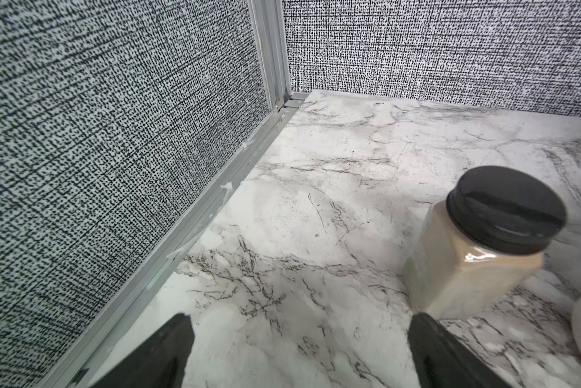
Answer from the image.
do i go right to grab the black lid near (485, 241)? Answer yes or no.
Yes
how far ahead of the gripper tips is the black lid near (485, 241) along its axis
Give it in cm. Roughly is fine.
2
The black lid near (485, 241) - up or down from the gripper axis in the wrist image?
up
